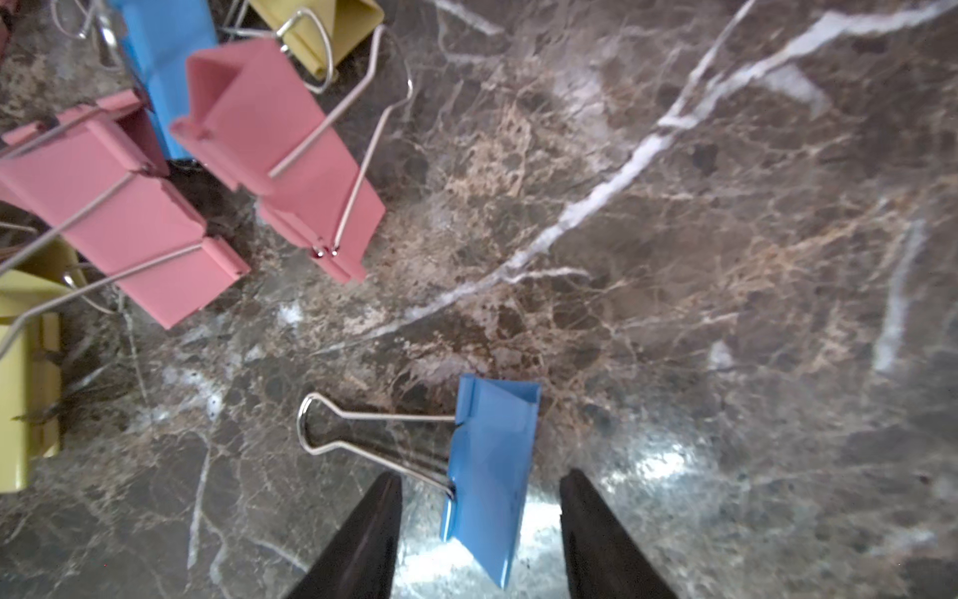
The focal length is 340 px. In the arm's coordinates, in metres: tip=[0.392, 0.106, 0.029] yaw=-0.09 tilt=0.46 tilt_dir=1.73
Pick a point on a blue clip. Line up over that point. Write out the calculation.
Blue clip: at (500, 470)
Where the gripper would land: (479, 482)
Gap right in the image ≈ 0.007 m
Gap up in the image ≈ 0.005 m
Image right, in the arm's axes = (cos(yaw), sin(yaw)) = (cos(-0.09), sin(-0.09)) = (0.996, -0.090)
Image up, in the arm's axes = (-sin(yaw), cos(yaw)) = (0.090, 0.996)
Move = gap right * image right + gap up * image up = 0.007 * (0.996, -0.090) + 0.005 * (0.090, 0.996) = (0.007, 0.004) m
Goal = tip + move = (0.392, 0.106) + (0.007, 0.004) = (0.399, 0.110) m
Length of the move = sqrt(0.007^2 + 0.004^2) = 0.008 m
Lined up already (within 0.02 m)? 0.008 < 0.02, so yes
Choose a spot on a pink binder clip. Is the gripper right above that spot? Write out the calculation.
Pink binder clip: at (254, 126)
Where the gripper would land: (479, 482)
Gap right in the image ≈ -0.041 m
Gap up in the image ≈ 0.083 m
Image right, in the arm's axes = (cos(yaw), sin(yaw)) = (cos(-0.09), sin(-0.09)) = (0.996, -0.090)
Image up, in the arm's axes = (-sin(yaw), cos(yaw)) = (0.090, 0.996)
Move = gap right * image right + gap up * image up = -0.041 * (0.996, -0.090) + 0.083 * (0.090, 0.996) = (-0.033, 0.086) m
Goal = tip + move = (0.392, 0.106) + (-0.033, 0.086) = (0.359, 0.192) m
Length of the move = sqrt((-0.033)^2 + 0.086^2) = 0.092 m
Lined up (within 0.02 m)? 0.092 >= 0.02, so no
